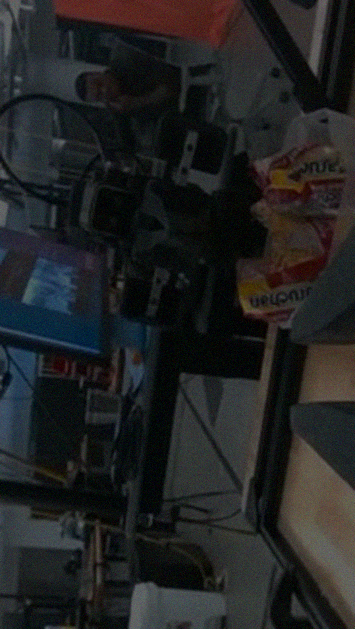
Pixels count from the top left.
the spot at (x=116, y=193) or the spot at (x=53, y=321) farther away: The spot at (x=53, y=321)
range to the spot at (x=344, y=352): 0.645 m
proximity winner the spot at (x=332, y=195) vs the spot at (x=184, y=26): The spot at (x=332, y=195)
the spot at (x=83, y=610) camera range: 4.160 m
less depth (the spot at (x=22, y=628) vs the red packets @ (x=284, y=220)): The red packets @ (x=284, y=220)
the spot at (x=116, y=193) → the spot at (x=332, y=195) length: 0.197 m
